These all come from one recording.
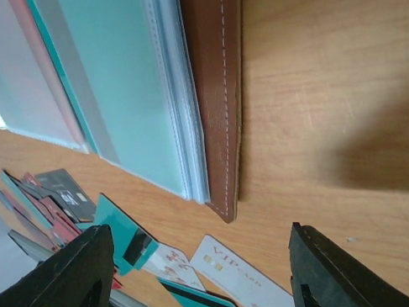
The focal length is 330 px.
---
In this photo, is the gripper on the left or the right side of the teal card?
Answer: right
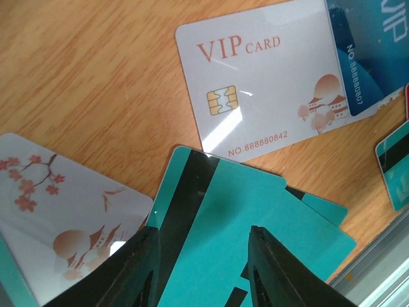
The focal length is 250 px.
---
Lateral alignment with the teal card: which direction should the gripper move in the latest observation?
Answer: right
